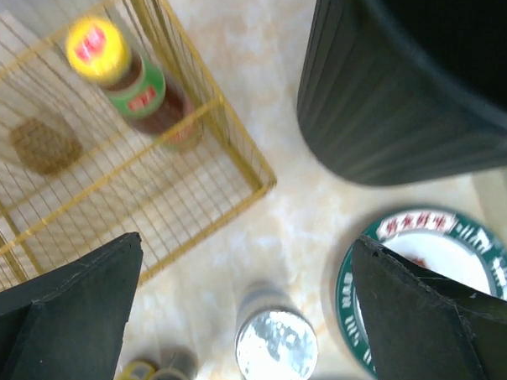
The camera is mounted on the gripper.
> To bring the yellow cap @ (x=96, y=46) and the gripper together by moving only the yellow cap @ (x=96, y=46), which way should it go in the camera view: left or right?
right
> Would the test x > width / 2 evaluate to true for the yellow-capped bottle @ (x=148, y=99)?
no
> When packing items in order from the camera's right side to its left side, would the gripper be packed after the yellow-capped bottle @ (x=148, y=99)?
no
